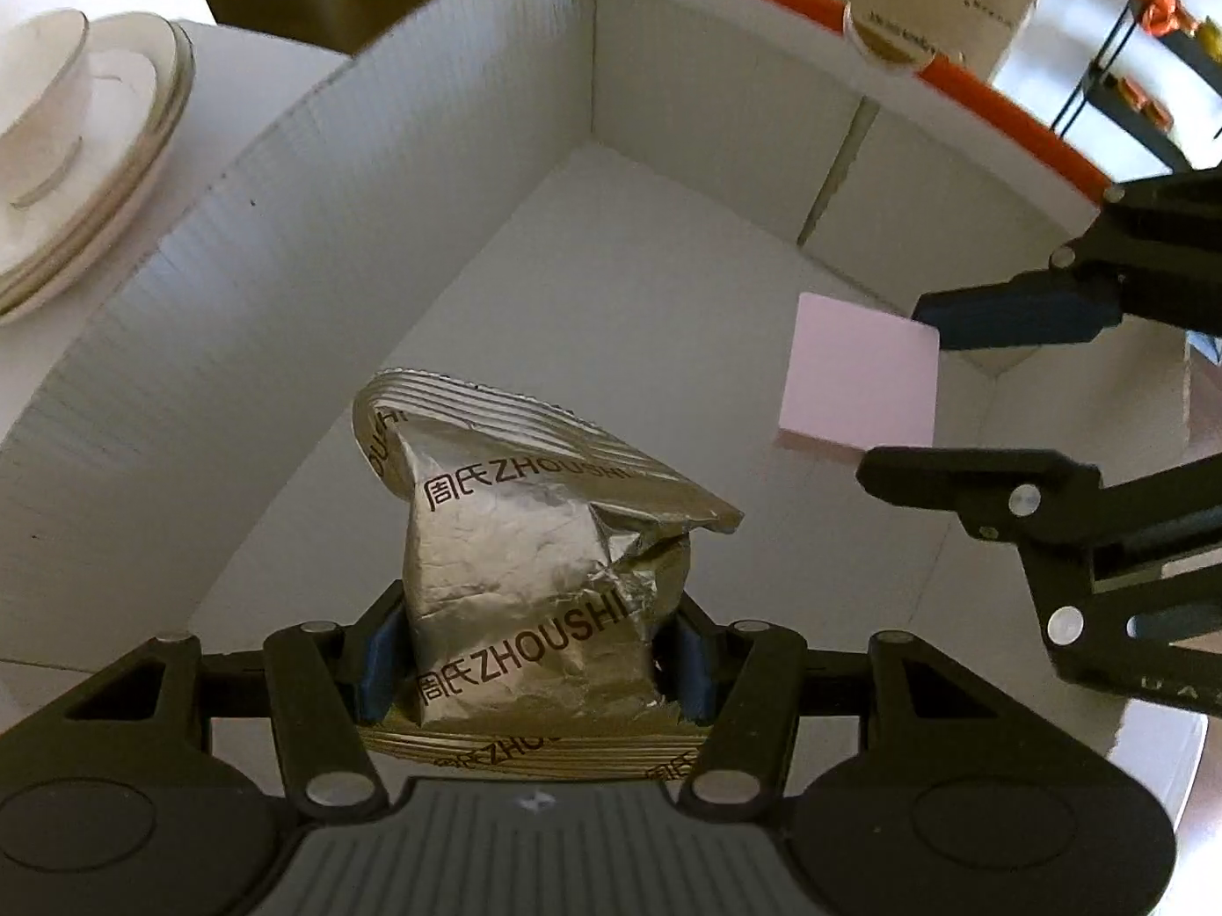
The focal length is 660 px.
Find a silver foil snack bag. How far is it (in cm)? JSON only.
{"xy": [549, 535], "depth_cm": 11.9}
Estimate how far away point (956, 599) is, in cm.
17.0
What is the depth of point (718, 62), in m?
0.187
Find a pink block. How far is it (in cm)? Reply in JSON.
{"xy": [861, 377], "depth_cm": 15.0}
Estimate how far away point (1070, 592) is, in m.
0.084
